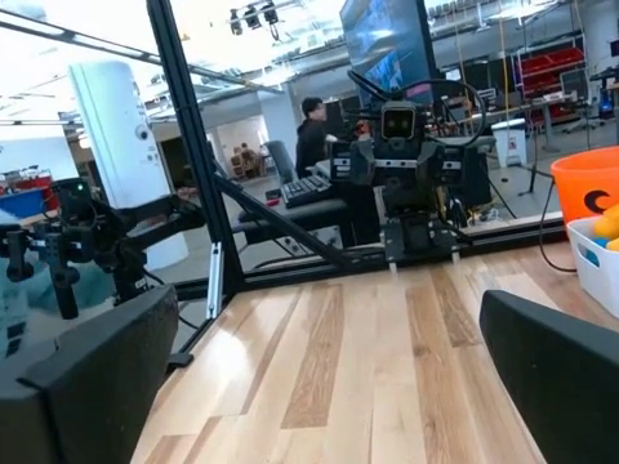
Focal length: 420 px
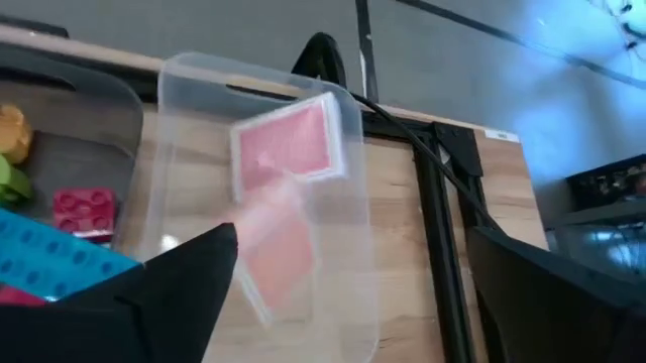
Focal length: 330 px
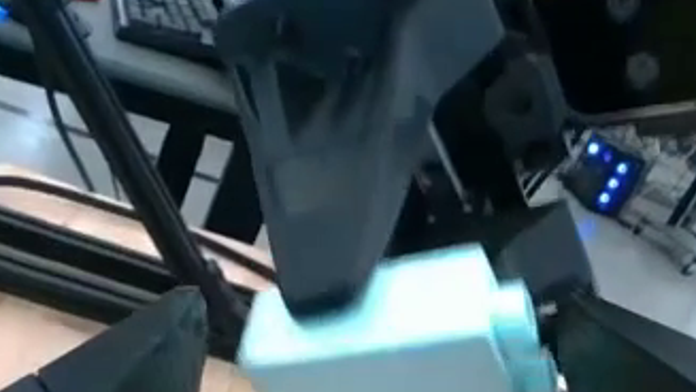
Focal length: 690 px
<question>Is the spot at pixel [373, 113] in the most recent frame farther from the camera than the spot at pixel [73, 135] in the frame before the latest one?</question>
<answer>no</answer>
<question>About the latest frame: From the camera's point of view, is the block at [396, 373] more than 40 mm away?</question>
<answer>yes</answer>
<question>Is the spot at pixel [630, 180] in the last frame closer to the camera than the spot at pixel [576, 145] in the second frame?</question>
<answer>no</answer>
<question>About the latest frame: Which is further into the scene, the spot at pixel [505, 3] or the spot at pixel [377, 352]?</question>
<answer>spot at pixel [505, 3]</answer>
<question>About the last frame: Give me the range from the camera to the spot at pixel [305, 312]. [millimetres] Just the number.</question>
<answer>104</answer>
